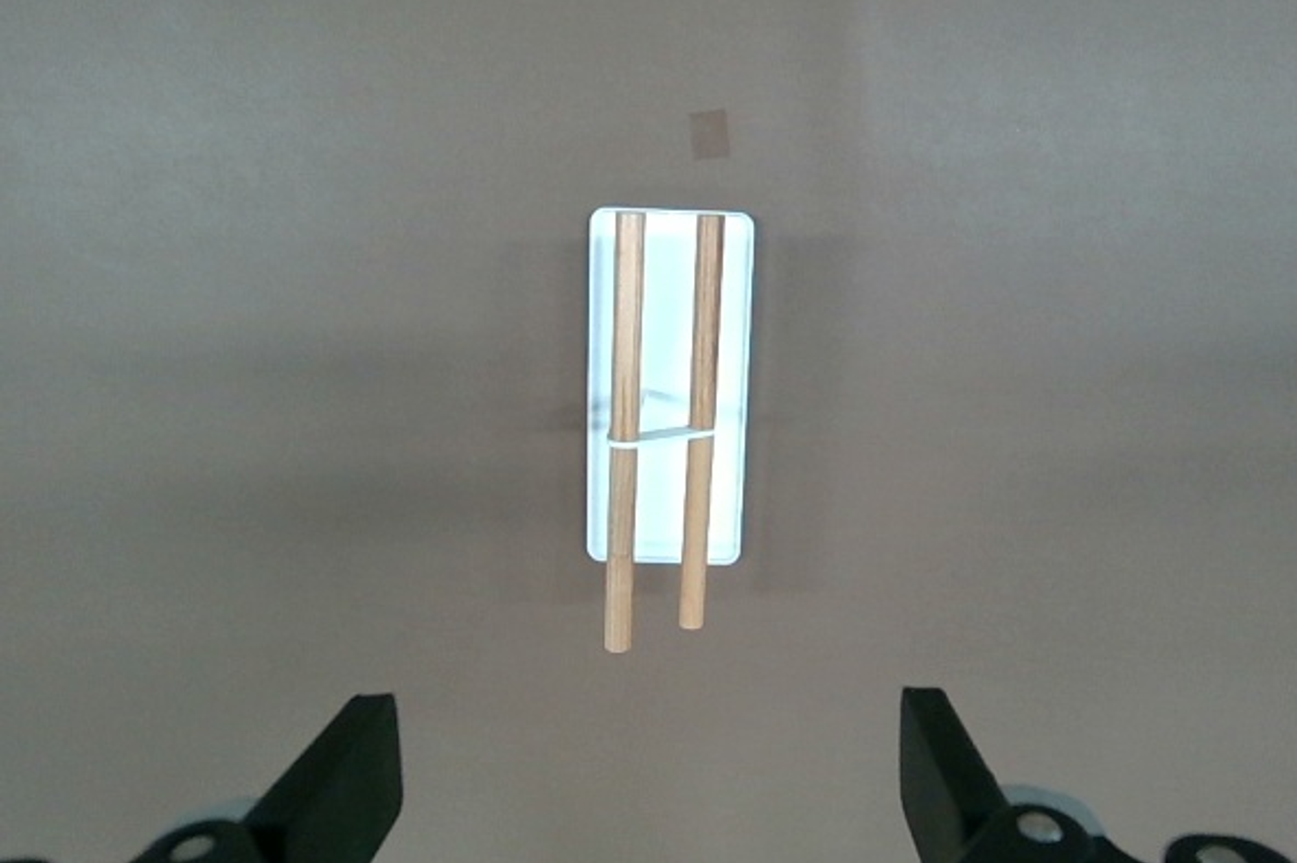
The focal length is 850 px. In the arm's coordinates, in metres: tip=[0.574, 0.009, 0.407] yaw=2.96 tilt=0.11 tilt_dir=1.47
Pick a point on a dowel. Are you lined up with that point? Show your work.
Dowel: pixel (708, 224)
Spot straight below the gripper: (686, 359)
Error right in the picture ≈ 0.015 m
Error up in the picture ≈ 0.088 m
Picture right, in the arm's axes = (cos(yaw), sin(yaw)) = (cos(2.96), sin(2.96)) = (-0.984, 0.181)
Picture up, in the arm's axes = (-sin(yaw), cos(yaw)) = (-0.181, -0.984)
Move = error right · picture right + error up · picture up = 0.015 · (-0.984, 0.181) + 0.088 · (-0.181, -0.984) = (-0.031, -0.084) m
Target = tip + move = (0.574, 0.009) + (-0.031, -0.084) = (0.543, -0.075) m
Distance to move = √((-0.031)² + (-0.084)²) = 0.090 m
Lined up (within 0.02 m)? 0.090 ≥ 0.02, so no
